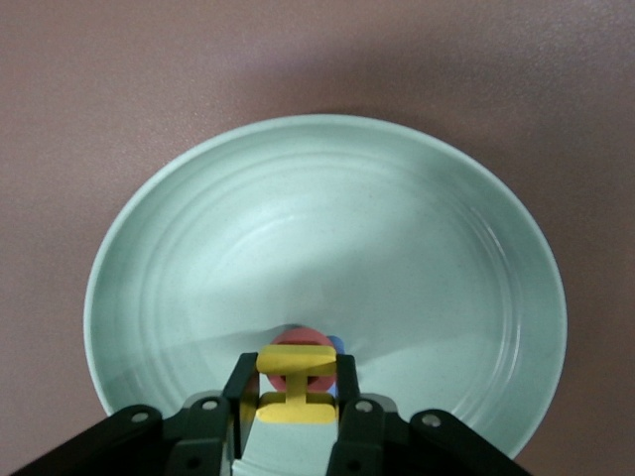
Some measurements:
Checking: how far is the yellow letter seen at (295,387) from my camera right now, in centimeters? Somewhere near 14.2 centimeters.
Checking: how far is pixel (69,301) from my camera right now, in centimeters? Somewhere near 18.4 centimeters.
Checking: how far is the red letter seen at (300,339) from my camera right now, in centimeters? Somewhere near 15.8 centimeters.
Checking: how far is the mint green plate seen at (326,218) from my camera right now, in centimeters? Somewhere near 16.7 centimeters.
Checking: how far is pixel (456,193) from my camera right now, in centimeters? Somewhere near 15.0 centimeters.
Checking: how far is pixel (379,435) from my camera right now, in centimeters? Somewhere near 10.2 centimeters.
